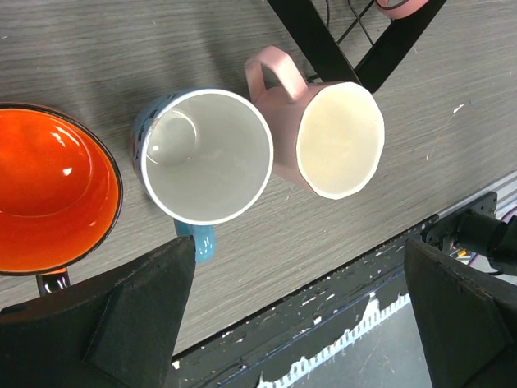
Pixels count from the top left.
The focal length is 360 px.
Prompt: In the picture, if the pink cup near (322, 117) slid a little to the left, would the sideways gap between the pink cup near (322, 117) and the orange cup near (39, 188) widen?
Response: no

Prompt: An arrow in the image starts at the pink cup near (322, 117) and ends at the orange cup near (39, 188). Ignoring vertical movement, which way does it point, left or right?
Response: left

